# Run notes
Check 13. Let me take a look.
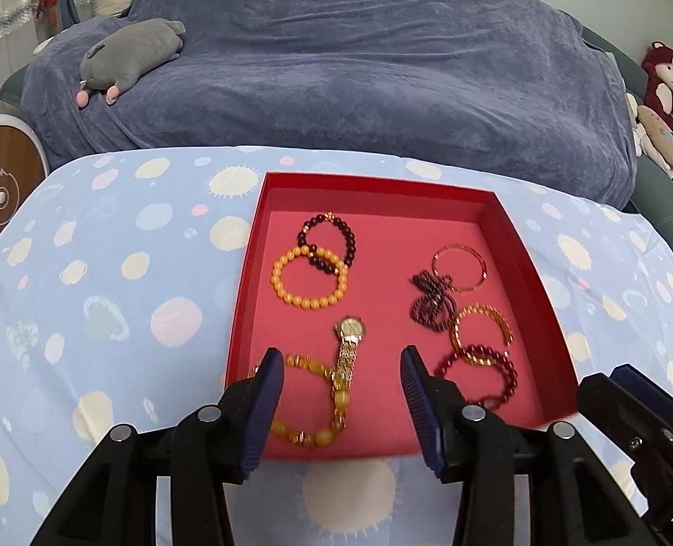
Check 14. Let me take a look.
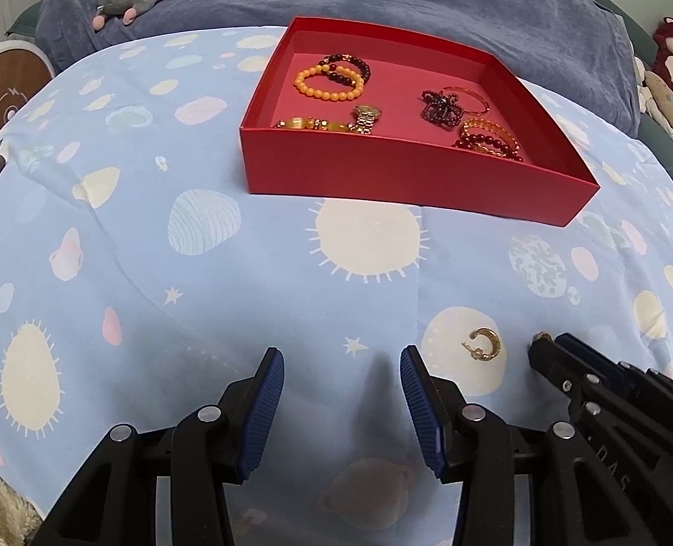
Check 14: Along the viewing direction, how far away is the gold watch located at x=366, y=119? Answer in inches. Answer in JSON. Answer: {"estimate_in": 8.6}
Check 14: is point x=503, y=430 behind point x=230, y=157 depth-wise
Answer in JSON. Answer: {"estimate": false}
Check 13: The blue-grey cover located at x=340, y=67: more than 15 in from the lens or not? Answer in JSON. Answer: {"estimate": true}
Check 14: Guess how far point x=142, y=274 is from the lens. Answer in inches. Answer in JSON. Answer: {"estimate_in": 5.8}
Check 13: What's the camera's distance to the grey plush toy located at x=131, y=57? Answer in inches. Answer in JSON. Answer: {"estimate_in": 25.7}
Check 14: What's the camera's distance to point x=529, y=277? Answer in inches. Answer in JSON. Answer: {"estimate_in": 6.9}
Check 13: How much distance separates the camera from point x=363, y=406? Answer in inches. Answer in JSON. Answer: {"estimate_in": 8.1}
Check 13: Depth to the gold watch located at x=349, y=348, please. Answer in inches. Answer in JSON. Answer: {"estimate_in": 8.9}
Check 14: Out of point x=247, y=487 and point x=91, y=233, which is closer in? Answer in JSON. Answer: {"estimate": "point x=247, y=487"}
